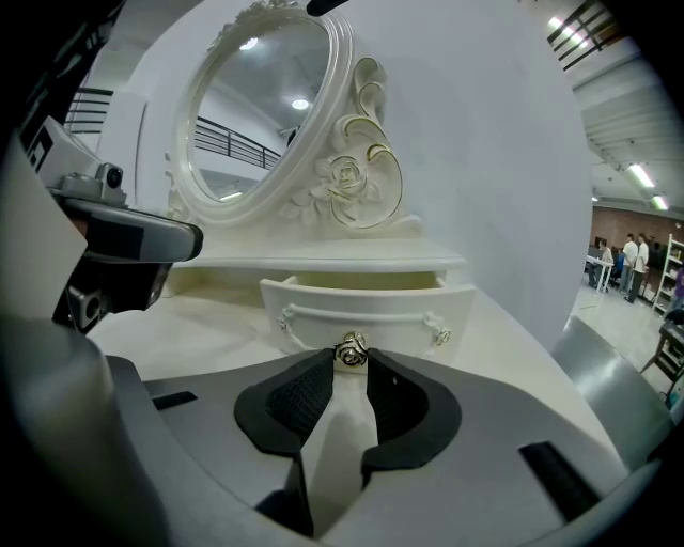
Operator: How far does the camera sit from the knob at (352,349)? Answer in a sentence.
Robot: The camera is separated from the knob at (352,349) by 10.0 cm.
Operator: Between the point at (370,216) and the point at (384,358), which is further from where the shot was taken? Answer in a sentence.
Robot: Of the two, the point at (384,358) and the point at (370,216), the farther is the point at (370,216).
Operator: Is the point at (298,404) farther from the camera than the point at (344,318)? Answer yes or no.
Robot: No
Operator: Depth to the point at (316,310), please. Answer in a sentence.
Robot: The point at (316,310) sits 11.2 cm from the camera.
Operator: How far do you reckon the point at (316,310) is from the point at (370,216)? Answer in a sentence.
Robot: The estimated distance from the point at (370,216) to the point at (316,310) is 17.5 cm.
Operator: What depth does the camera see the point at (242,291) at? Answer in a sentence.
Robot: The picture puts the point at (242,291) at a depth of 29.5 cm.
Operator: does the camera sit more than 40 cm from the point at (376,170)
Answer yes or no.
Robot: No
